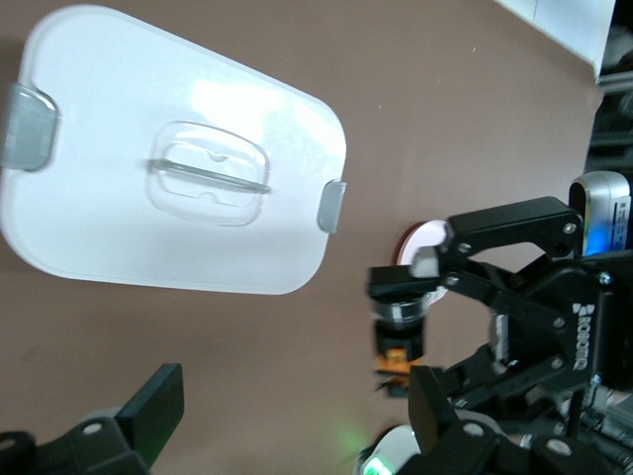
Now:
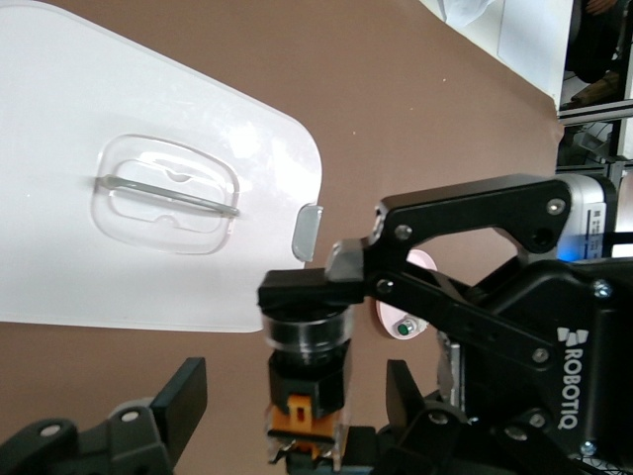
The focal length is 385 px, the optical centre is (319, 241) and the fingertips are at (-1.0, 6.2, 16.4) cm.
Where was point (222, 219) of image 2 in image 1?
[254, 194]
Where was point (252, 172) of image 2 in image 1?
[282, 152]
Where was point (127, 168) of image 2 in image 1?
[174, 151]
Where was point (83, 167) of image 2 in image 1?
[138, 151]
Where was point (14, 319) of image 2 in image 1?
[87, 278]
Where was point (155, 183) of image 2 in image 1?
[198, 164]
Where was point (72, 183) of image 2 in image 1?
[130, 165]
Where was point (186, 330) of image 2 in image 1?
[223, 290]
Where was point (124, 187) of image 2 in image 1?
[172, 169]
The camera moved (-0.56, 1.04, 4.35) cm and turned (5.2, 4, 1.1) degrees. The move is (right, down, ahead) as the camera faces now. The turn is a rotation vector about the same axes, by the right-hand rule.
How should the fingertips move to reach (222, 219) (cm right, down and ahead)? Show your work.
In image 1: (254, 194)
Lens distortion: small, but the shift is too small to rely on once the turn is undone
Depth by eye ≈ 36.9 cm
Right of the camera = (x - centre x) × depth / focal length = (222 - 319) × 36.9 / 385 = -9.3 cm
Down from the camera = (y - centre y) × depth / focal length = (219 - 241) × 36.9 / 385 = -2.1 cm
Offset = (right, down, depth) - fingertips = (-9.3, -2.1, 36.9) - (-1.0, 6.2, 16.4) = (-8.3, -8.3, 20.5) cm
Would the fingertips close on that exact spot? no
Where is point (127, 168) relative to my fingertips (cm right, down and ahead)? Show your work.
In image 1: (174, 151)
Lens distortion: small
With the camera's turn undone = (174, 151) rotated by (-5.2, -4, -1.1) degrees = (144, 188)
Parallax in y = 188 - 168 = 20 px
Pixels from centre = 188 - 241 = -53 px
Depth = (focal length × move down - pixels from centre × move ahead) / parallax = (385 × 1.04 - (-53) × 4.35) / 20 = (400.4 - (-230.55)) / 20 = 630.95 / 20 = 31.5 cm
Right of the camera ≈ -15.9 cm
Down from the camera ≈ -6.1 cm
Offset = (right, down, depth) - fingertips = (-15.9, -6.1, 31.5) - (-1.0, 6.2, 16.4) = (-14.9, -12.3, 15.1) cm
Would the fingertips close on that exact spot? no
